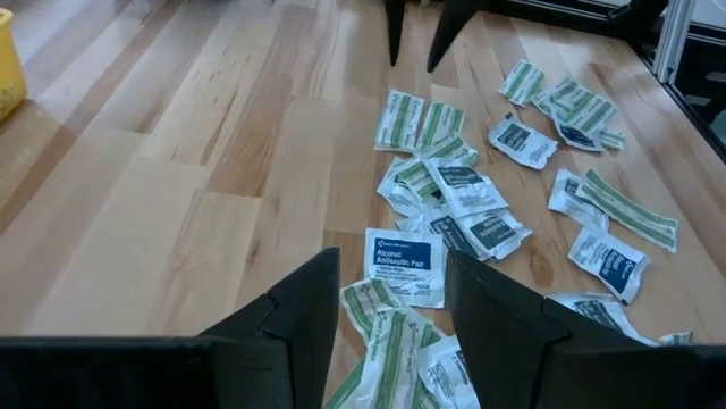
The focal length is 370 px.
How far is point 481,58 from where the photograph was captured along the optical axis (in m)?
0.427

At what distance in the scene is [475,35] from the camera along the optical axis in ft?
1.507

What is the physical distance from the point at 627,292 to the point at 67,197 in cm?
37.5

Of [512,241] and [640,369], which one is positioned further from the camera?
[512,241]

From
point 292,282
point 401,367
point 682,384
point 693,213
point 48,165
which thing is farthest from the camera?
point 693,213

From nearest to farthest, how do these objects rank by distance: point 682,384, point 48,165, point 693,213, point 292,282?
1. point 682,384
2. point 292,282
3. point 48,165
4. point 693,213

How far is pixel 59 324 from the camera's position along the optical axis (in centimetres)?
18.3

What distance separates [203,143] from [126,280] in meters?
0.113

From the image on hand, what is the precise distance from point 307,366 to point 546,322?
0.043 metres

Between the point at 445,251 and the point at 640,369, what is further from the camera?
the point at 445,251

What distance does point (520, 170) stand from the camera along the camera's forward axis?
0.316 m

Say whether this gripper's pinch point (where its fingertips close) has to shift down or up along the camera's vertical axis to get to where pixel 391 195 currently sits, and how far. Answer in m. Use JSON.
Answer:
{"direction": "up", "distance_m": 0.027}

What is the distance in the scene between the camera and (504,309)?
0.238 feet

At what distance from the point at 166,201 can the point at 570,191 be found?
30.9 centimetres

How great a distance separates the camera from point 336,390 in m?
0.186

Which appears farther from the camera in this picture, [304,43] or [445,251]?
[304,43]

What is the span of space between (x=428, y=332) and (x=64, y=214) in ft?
0.745

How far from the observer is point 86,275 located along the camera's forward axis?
0.654ft

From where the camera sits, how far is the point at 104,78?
297mm

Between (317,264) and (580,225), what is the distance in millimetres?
266

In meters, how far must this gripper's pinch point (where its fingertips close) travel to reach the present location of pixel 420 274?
0.129

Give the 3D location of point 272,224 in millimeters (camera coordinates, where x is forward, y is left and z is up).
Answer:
(241, 61, -11)

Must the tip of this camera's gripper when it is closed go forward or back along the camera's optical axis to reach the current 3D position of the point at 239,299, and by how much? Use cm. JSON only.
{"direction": "forward", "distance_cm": 9.7}

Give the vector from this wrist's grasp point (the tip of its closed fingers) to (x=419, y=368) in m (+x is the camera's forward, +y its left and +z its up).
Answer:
(0.084, -0.018, -0.066)

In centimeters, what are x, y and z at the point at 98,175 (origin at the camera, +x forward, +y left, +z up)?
(24.0, 17.6, 2.1)

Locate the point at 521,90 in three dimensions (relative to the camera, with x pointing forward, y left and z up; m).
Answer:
(0.395, -0.169, 0.126)

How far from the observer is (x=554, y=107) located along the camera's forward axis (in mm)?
383
